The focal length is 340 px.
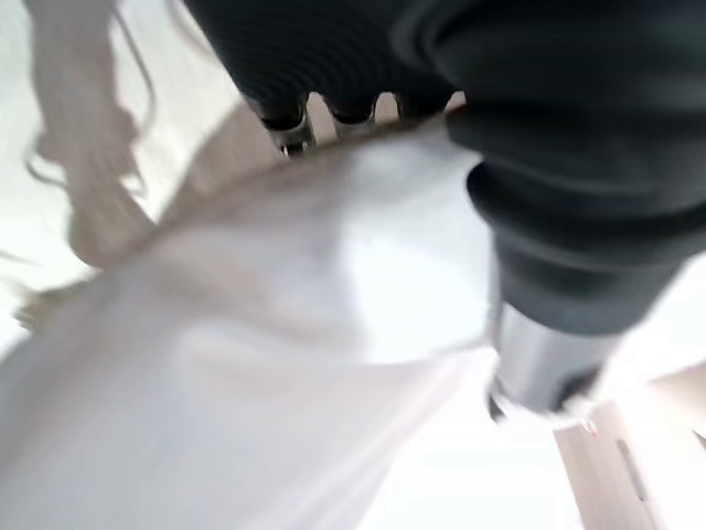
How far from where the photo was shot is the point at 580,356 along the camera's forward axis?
0.08 m

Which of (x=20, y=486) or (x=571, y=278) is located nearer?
(x=571, y=278)

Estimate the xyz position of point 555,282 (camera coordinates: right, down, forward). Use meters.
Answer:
(0.038, -0.001, 0.067)

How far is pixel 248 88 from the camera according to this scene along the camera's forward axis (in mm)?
86

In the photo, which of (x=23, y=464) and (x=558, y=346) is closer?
(x=558, y=346)

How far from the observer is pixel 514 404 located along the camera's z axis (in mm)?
104

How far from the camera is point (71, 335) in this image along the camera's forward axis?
0.13 meters

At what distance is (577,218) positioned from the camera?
5.5 centimetres

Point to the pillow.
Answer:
[276, 353]

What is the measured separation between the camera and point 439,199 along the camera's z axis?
9.5cm

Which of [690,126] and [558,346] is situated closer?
[690,126]

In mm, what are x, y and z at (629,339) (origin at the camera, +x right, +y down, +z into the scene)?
(67, 14, 87)

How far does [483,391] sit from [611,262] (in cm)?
9.1

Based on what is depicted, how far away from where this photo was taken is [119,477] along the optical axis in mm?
134

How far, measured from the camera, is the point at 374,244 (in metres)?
0.10

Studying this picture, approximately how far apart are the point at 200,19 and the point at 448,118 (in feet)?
0.17

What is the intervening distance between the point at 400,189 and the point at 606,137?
0.186ft
